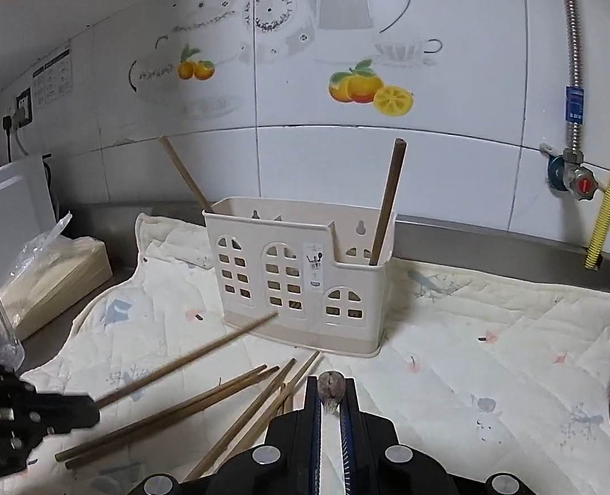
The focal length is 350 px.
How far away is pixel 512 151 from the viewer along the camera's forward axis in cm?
34.2

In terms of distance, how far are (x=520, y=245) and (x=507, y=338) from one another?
0.113 m

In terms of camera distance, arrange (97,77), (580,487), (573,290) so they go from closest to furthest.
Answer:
(580,487) < (573,290) < (97,77)

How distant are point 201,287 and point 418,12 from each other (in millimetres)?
458

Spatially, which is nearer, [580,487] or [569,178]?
[580,487]

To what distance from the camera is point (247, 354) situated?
0.359 meters

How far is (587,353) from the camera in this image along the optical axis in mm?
308

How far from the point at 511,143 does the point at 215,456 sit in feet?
1.442

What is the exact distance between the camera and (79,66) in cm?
49.2

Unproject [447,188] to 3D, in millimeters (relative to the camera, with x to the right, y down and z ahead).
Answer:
(169, -75, 388)

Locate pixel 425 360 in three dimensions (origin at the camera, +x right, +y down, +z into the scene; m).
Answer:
(0.127, 0.117, 0.336)

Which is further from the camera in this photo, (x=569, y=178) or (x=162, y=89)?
(x=162, y=89)

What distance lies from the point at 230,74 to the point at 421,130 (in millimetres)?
258

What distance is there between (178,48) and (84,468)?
0.529 meters

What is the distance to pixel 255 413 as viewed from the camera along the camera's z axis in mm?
283

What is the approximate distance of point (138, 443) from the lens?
0.809ft

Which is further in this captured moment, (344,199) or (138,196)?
(138,196)

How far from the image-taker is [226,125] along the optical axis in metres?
0.456

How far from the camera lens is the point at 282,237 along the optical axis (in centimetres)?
32.0

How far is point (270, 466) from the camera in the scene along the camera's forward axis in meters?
0.066

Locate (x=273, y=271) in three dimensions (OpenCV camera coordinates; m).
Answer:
(-0.031, 0.023, 0.342)

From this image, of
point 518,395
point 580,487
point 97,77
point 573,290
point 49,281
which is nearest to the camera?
point 580,487

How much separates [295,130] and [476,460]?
1.350 ft
